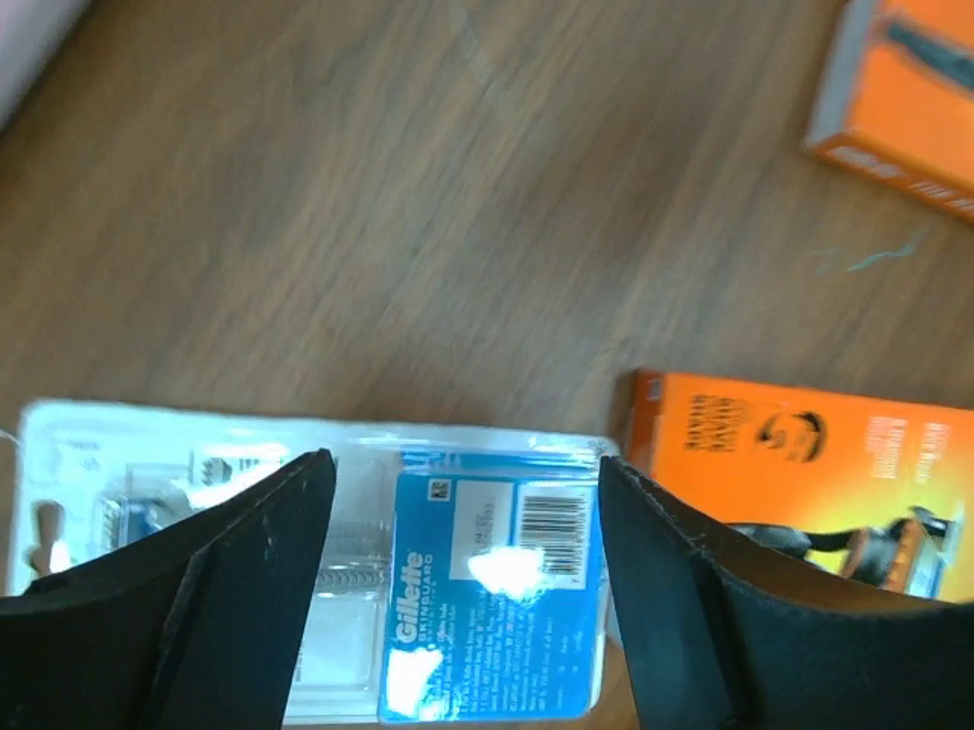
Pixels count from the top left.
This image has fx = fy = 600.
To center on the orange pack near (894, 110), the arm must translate right.
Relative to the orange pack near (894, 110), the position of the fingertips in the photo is lower.
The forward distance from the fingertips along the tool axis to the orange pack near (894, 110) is 13.1 cm.
